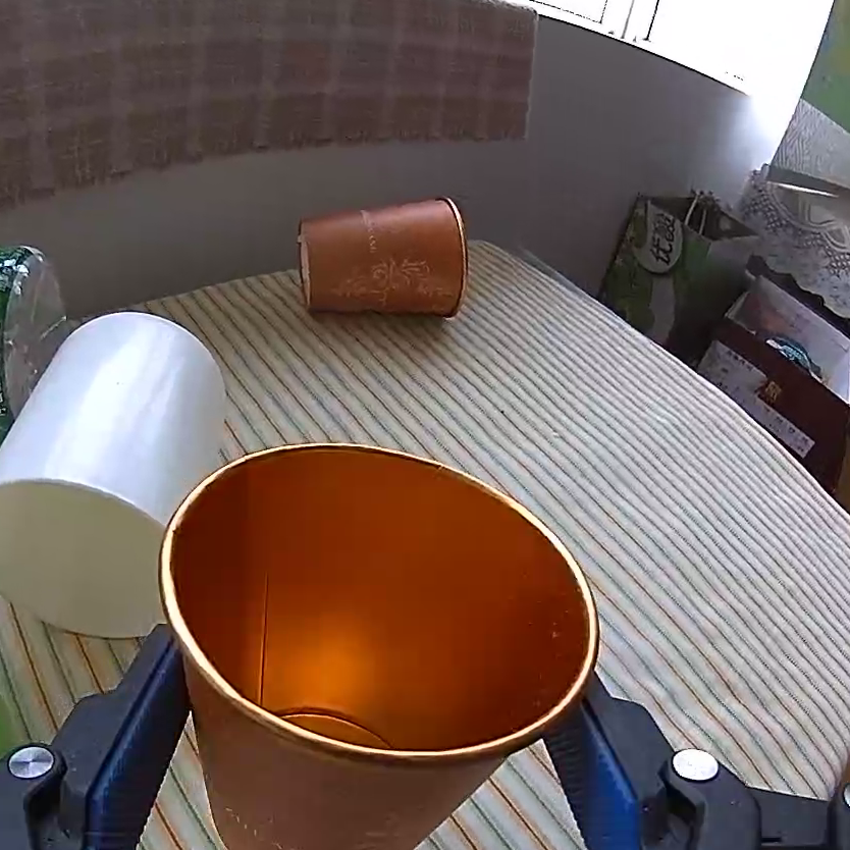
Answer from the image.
> What size is the orange cup at [373, 260] along its longest edge? No need to be exact.
0.09 meters.
> Depth reading at the orange cup at [373, 260]? No need to be exact.
Somewhere near 0.32 meters.
